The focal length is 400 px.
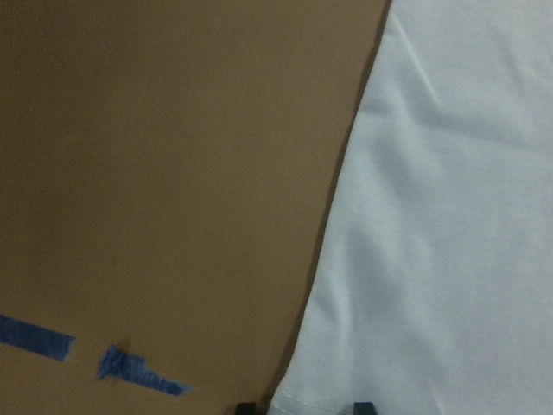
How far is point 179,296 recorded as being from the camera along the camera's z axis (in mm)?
156

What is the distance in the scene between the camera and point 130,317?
0.510 ft

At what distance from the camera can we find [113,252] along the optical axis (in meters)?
0.16

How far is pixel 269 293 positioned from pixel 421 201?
70 mm

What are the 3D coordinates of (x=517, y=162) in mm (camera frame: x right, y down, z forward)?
(95, -19, 159)

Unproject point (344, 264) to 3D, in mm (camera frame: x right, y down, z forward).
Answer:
(26, 21, 157)

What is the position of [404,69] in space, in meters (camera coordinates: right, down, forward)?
(0.051, -0.056, 0.160)

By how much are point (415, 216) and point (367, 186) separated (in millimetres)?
22

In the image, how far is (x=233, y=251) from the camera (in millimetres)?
157

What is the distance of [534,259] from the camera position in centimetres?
15.7

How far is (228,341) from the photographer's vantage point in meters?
0.15

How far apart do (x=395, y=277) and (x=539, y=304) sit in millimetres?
58

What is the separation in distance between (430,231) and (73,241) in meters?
0.14

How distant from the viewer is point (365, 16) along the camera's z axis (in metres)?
0.16

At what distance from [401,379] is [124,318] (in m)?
0.11

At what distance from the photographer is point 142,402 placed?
0.15 metres

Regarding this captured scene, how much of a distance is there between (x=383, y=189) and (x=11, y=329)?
0.15 meters

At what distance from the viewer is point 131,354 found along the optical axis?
15.5 cm
